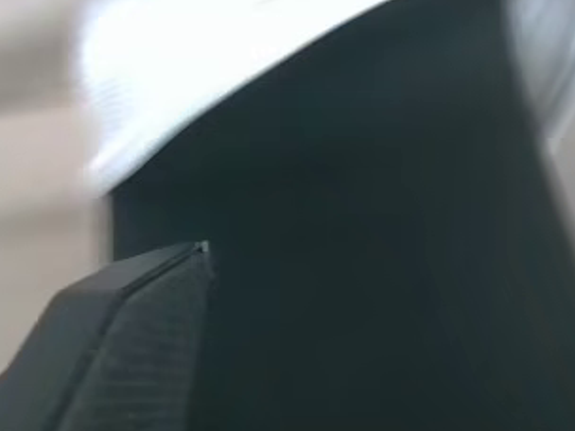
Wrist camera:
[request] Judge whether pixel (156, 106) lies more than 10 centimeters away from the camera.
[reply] Yes.
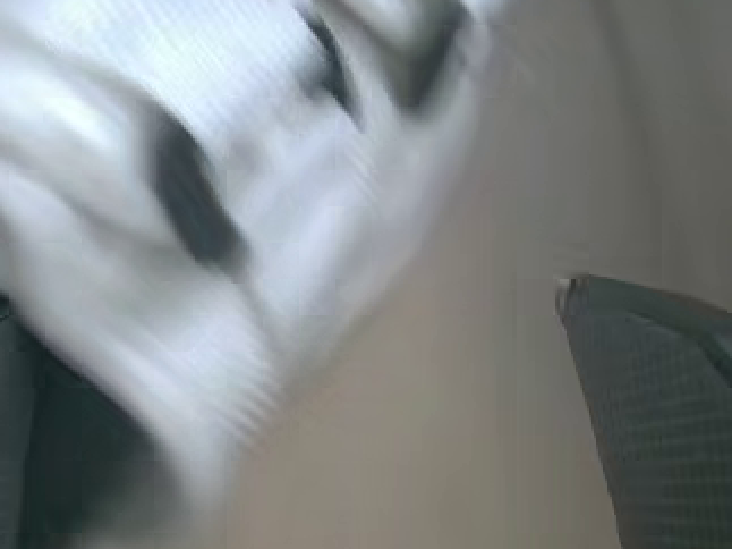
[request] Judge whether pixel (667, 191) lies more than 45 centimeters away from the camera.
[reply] No.
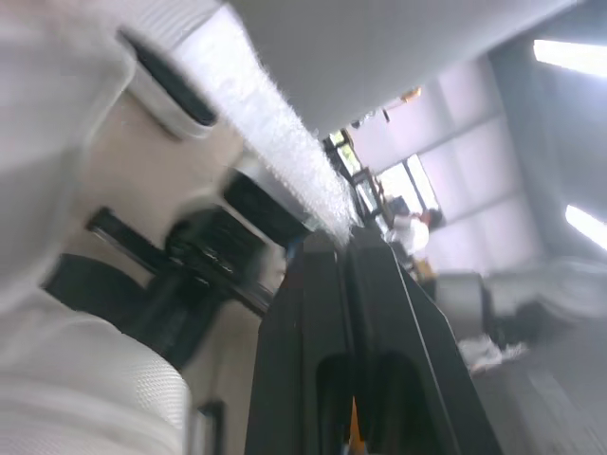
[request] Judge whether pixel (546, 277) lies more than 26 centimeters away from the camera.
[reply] Yes.
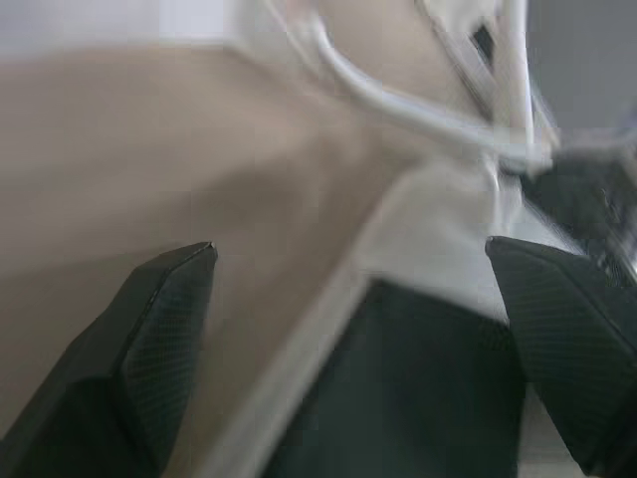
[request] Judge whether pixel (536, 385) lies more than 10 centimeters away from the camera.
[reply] No.
